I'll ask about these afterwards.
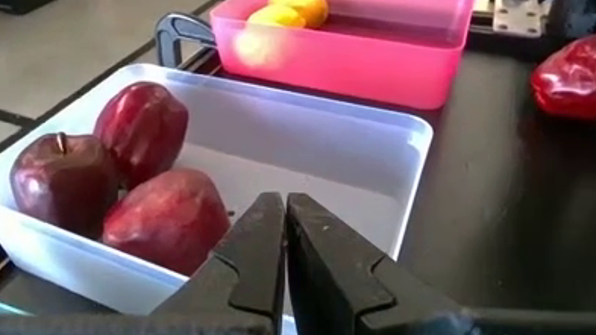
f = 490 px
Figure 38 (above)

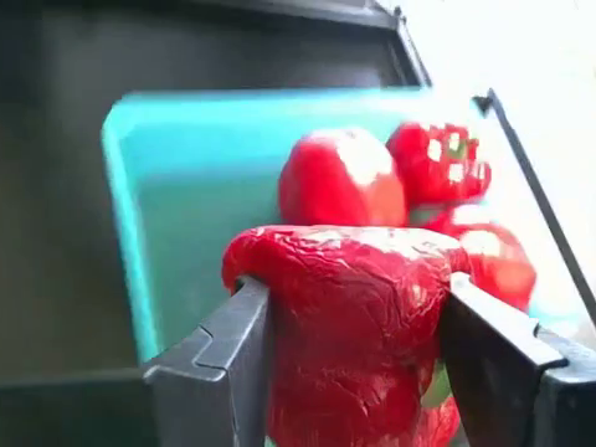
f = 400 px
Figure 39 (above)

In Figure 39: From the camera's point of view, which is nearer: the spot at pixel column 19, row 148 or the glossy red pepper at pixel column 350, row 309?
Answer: glossy red pepper at pixel column 350, row 309
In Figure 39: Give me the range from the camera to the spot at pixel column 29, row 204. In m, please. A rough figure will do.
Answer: 0.24
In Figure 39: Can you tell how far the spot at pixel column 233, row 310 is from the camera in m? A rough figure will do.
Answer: 0.08
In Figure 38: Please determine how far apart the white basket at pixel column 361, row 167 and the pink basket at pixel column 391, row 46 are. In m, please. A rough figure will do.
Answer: 0.13
